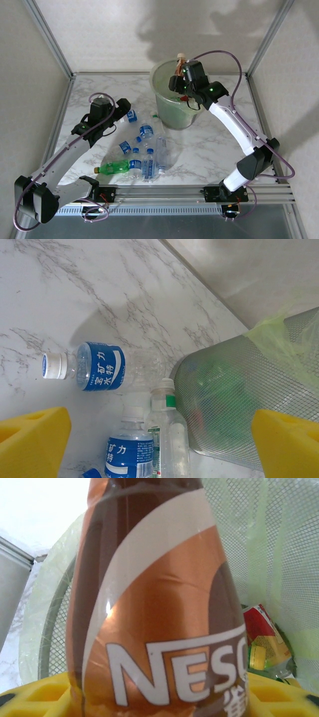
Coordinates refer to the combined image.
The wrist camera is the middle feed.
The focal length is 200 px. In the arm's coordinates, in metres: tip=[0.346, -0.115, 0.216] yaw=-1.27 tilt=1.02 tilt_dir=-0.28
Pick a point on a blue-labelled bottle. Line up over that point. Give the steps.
Blue-labelled bottle: at (99, 365)
Where the gripper would land: (54, 413)
Gap right in the image ≈ 0.026 m
Gap up in the image ≈ 0.056 m
Image right, in the arm's axes = (cos(yaw), sin(yaw)) = (cos(-1.27), sin(-1.27)) = (0.296, -0.955)
Image up, in the arm's axes = (-sin(yaw), cos(yaw)) = (0.955, 0.296)
Move = gap right * image right + gap up * image up = 0.026 * (0.296, -0.955) + 0.056 * (0.955, 0.296) = (0.061, -0.008) m
Goal = tip + move = (0.346, -0.115) + (0.061, -0.008) = (0.407, -0.123) m
Distance to move = sqrt(0.061^2 + (-0.008)^2) = 0.062 m
Lined up before moving (within 0.02 m)? 0.062 >= 0.02, so no
